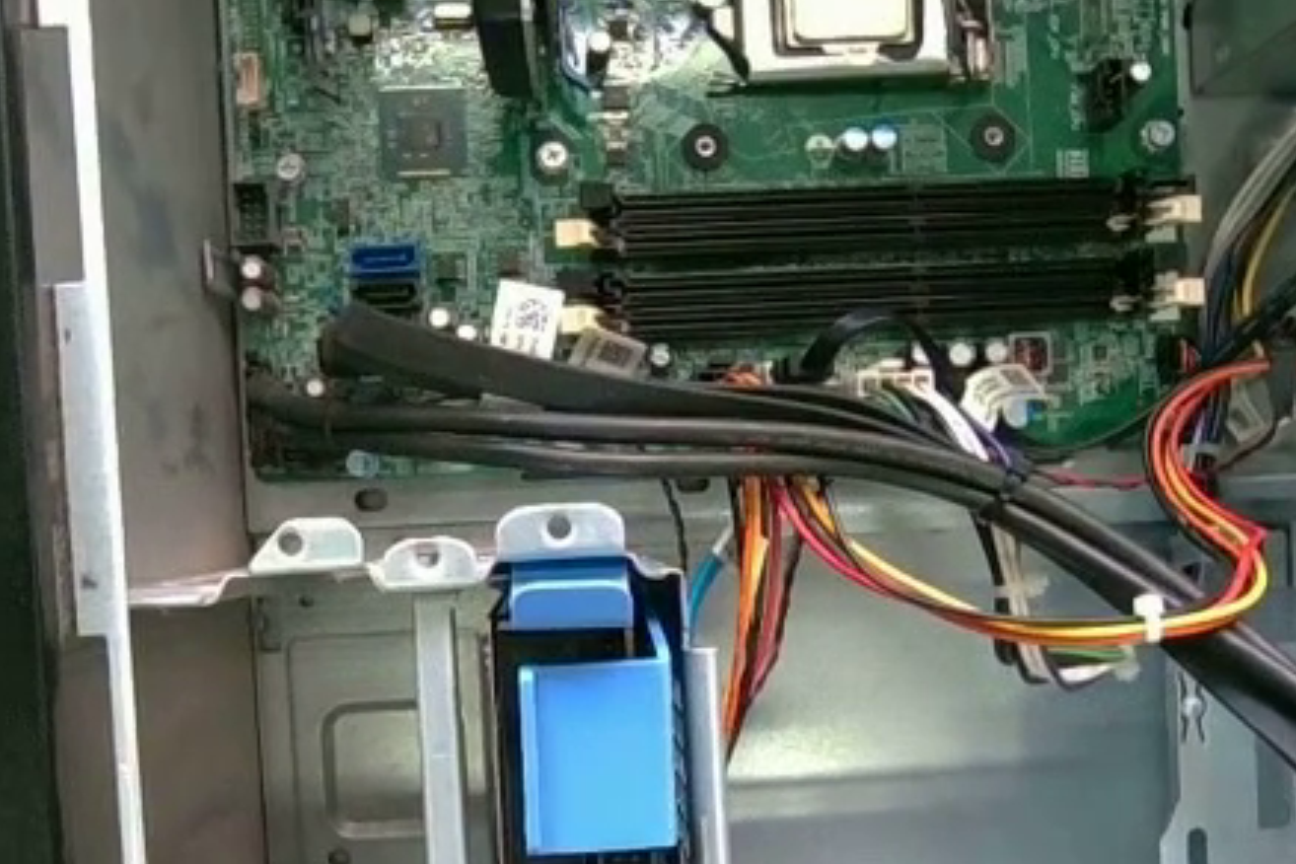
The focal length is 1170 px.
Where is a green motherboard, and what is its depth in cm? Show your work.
Location: (371, 131)
Endpoints: (226, 104), (1175, 76)
Size in pixels = sqrt((1175 - 226)^2 + (104 - 76)^2) = 949 px
Real size: about 24.6 cm
Depth = focal length * real size / size in pixels = 1170 * 24.6 / 949 = 30.3 cm
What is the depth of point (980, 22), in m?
0.298
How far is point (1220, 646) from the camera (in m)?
0.224
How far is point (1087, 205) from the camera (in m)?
0.299
